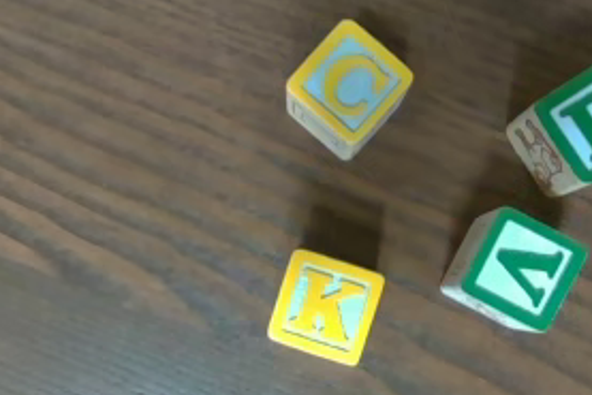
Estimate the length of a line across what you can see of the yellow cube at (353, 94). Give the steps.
True span ≈ 3.0 cm
Opposite edges: (311, 57), (383, 121)
Span in the image = √((383 - 311)² + (121 - 57)²) = 96 px
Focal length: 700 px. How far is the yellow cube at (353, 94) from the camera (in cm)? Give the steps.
Depth = focal length × true span / span in the image = 700 × 3.0 / 96 = 21.9 cm
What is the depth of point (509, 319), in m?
0.218
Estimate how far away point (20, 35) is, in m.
0.256
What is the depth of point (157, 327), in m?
0.252
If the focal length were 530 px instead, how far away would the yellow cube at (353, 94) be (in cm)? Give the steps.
Depth = focal length × true span / span in the image = 530 × 3.0 / 96 = 16.6 cm
